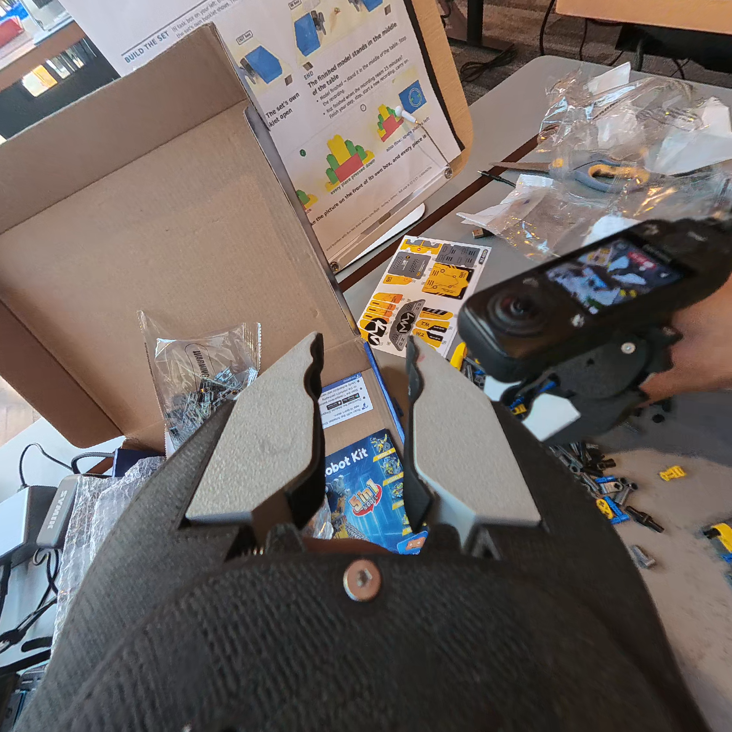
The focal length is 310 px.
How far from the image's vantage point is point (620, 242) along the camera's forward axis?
0.472 ft

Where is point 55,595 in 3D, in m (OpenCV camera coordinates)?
(-0.360, 0.267, 0.357)

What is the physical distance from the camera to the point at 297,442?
79 mm

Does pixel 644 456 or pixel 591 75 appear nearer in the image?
pixel 644 456

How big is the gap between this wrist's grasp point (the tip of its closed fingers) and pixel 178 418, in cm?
27.4

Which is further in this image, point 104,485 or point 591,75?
point 591,75

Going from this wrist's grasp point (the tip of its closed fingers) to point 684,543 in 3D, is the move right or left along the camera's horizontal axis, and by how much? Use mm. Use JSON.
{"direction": "right", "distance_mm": 251}

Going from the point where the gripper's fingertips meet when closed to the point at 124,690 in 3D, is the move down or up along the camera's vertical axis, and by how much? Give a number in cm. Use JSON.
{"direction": "down", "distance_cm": 5.7}

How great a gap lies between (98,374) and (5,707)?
0.300m

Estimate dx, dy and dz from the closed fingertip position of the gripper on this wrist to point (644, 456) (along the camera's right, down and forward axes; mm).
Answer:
(247, 95, 120)

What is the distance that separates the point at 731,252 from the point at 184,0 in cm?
43.1

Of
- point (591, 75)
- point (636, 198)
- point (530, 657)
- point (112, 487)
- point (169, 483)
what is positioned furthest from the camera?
point (591, 75)

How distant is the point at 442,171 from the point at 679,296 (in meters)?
0.333

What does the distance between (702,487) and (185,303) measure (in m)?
0.491

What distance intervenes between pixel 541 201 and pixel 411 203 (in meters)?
0.186

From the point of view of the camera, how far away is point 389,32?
32.6 centimetres

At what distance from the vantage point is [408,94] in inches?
13.96

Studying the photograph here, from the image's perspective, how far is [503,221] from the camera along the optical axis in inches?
15.47

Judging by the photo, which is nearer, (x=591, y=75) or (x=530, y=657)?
(x=530, y=657)

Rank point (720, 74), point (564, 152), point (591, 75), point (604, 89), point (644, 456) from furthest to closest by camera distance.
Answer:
point (720, 74) → point (591, 75) → point (604, 89) → point (564, 152) → point (644, 456)

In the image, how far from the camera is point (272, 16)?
0.286 m

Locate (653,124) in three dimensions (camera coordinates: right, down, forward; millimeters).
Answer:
(324, -273, 347)

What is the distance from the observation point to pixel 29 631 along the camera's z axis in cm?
34.4

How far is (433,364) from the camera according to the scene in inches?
4.31

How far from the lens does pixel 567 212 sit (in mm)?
400

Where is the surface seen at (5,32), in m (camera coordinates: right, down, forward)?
(-1.231, -1.138, 1.047)

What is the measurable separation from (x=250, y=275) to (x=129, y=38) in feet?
0.686
